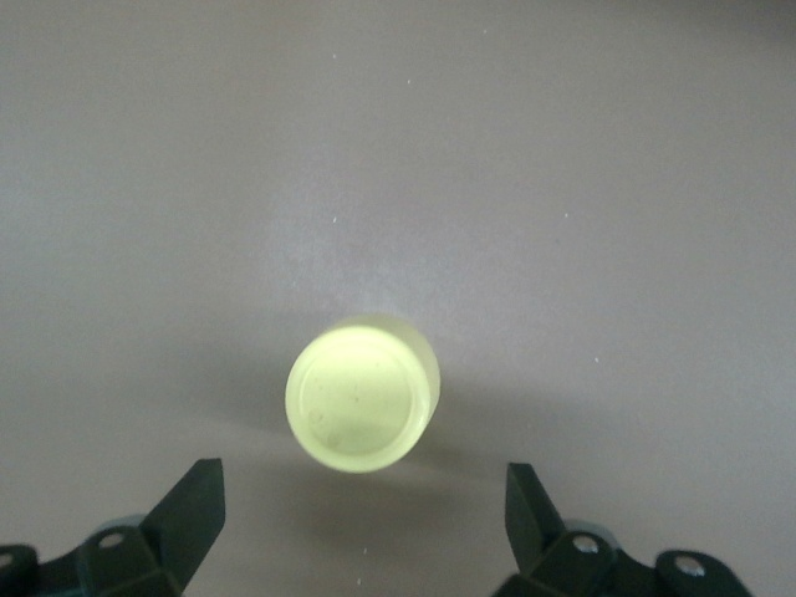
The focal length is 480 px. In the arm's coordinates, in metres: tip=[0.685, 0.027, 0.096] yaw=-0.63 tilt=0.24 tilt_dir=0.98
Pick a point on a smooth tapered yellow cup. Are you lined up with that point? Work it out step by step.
Smooth tapered yellow cup: at (363, 384)
Going straight down, the gripper lands at: (372, 464)
Gap right in the picture ~ -0.003 m
Gap up in the picture ~ 0.030 m
Picture right, in the arm's axes = (cos(yaw), sin(yaw)) = (cos(-0.63), sin(-0.63)) = (0.808, -0.589)
Picture up, in the arm's axes = (-sin(yaw), cos(yaw)) = (0.589, 0.808)
Move = gap right * picture right + gap up * picture up = -0.003 * (0.808, -0.589) + 0.030 * (0.589, 0.808) = (0.015, 0.026) m
New position = tip + move = (0.685, 0.027) + (0.015, 0.026) = (0.700, 0.053) m
Distance to move = sqrt(0.015**2 + 0.026**2) = 0.030 m
Lined up (within 0.02 m)? 0.030 >= 0.02, so no
